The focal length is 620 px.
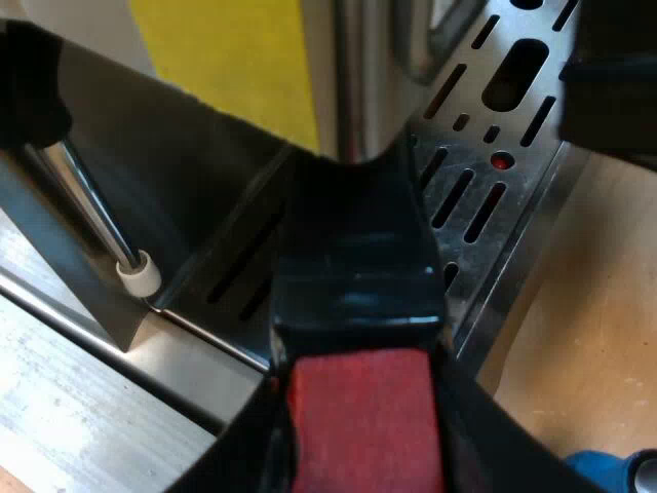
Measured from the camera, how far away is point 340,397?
8.5 cm

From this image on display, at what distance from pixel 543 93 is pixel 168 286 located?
0.662ft

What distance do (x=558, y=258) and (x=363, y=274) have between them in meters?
0.262

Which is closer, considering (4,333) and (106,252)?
(106,252)

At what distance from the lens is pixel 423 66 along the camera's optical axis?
0.241 ft

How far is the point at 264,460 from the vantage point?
0.086 m

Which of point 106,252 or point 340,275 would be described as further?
point 106,252

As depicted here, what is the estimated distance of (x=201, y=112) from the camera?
0.225 metres

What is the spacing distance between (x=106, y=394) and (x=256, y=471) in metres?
0.178

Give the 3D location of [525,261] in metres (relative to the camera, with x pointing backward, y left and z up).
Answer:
(-0.265, -0.080, 0.000)

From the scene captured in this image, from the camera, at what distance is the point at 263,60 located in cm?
7.2

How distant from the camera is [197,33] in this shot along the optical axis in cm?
7.6

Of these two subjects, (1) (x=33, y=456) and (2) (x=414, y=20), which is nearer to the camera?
(2) (x=414, y=20)

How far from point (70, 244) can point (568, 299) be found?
0.231 metres

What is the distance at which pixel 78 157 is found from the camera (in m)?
0.178

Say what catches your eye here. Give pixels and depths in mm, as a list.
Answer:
- slotted drip tray [513,204]: 276 mm
- wooden table [594,308]: 310 mm
- blue tamper [615,473]: 216 mm

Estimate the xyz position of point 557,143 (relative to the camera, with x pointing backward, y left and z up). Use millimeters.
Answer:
(-293, -103, 56)

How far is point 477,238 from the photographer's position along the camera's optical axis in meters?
0.267
